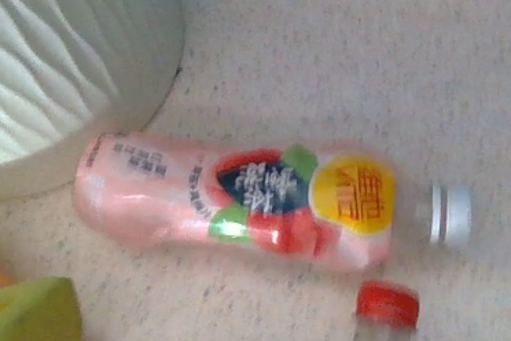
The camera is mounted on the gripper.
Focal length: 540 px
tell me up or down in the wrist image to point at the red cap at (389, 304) down
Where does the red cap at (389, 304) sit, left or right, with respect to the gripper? right
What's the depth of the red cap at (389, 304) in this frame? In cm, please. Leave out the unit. 24.9
